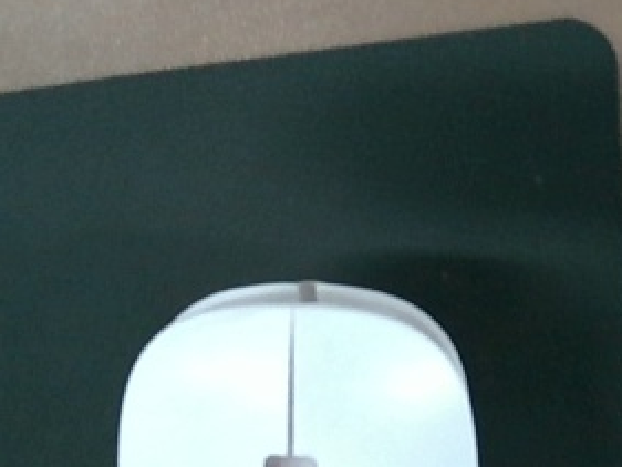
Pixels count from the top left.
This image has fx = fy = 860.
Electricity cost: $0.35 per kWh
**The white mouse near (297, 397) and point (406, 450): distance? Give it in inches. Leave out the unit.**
0.7

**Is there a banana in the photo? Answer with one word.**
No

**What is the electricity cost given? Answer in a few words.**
$0.35 per kWh

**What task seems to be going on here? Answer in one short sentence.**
The camera seems to be approaching a white computer mouse on a dark mat, perhaps to pick it up.

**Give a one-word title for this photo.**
Mouse

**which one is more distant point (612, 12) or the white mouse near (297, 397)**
point (612, 12)

